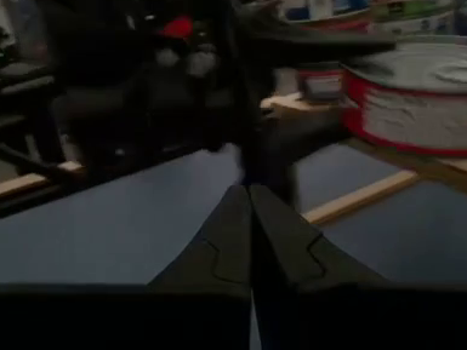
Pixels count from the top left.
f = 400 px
shift to point the jaws at the on-edge red can at (443, 93) = 3.7in right; 0.5in up.
remaining fingertip advance to the on-edge red can at (443, 93) = 2.9in.
